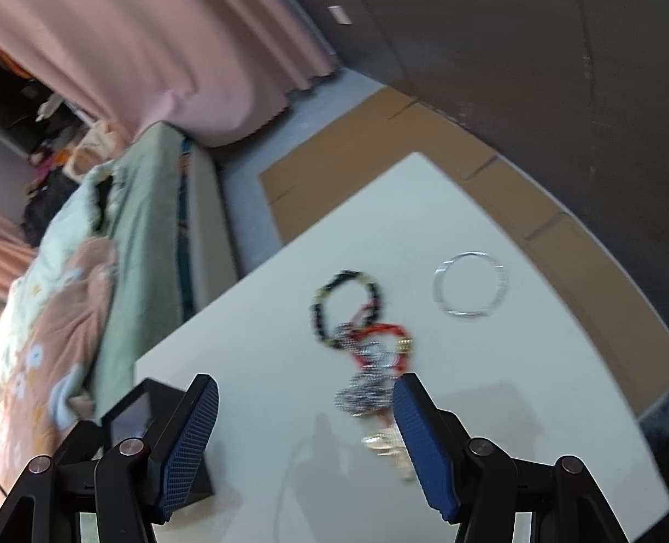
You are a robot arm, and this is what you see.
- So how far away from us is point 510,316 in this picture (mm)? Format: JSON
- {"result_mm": 199}
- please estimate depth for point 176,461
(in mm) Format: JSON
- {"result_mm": 69}
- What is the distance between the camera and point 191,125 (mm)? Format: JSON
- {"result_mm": 1304}
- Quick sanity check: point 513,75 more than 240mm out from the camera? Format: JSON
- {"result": true}
